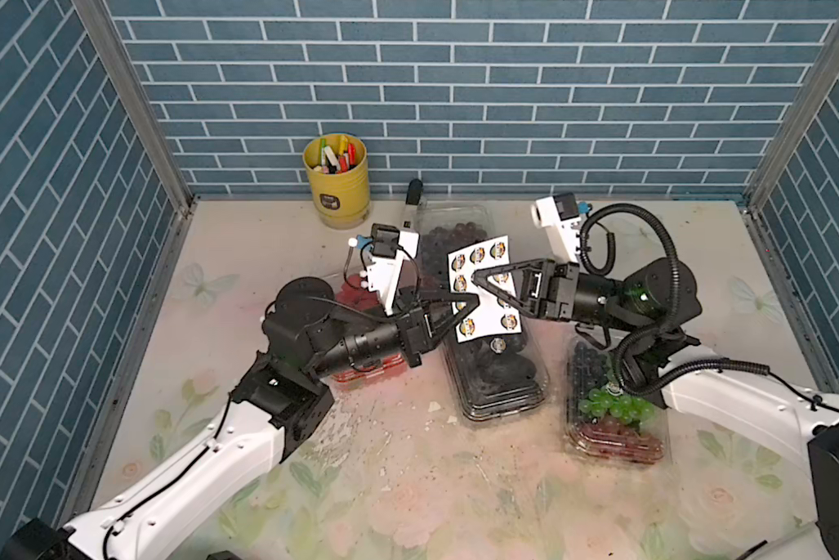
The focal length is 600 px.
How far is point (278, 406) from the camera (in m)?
0.576
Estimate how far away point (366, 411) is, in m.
0.942
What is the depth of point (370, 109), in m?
1.108
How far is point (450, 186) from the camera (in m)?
1.262
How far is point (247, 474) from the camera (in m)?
0.537
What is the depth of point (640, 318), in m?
0.641
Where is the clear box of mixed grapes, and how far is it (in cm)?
(601, 420), 87.7 cm
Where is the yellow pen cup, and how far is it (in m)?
(336, 163), 1.104 m
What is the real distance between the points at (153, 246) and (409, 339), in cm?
77.7
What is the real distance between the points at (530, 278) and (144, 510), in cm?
42.2
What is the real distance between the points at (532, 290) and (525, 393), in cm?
25.2
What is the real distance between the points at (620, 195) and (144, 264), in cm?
96.3
